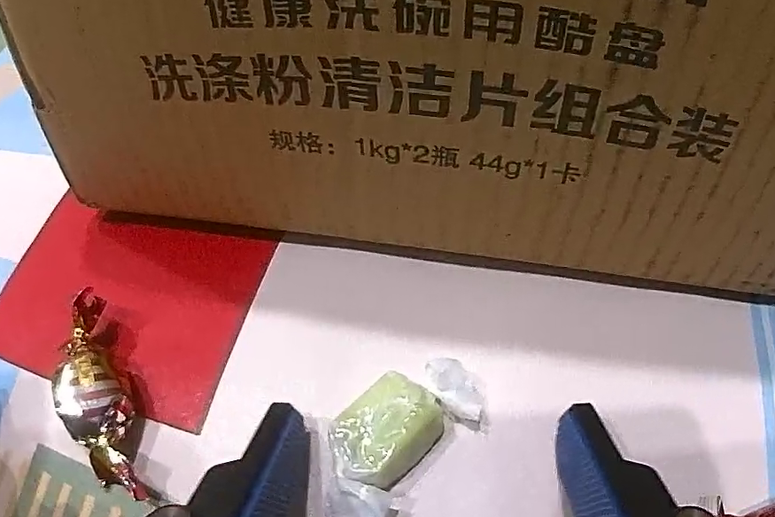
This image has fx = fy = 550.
* **the pale green candy at column 390, row 426_width:** 0.03 metres
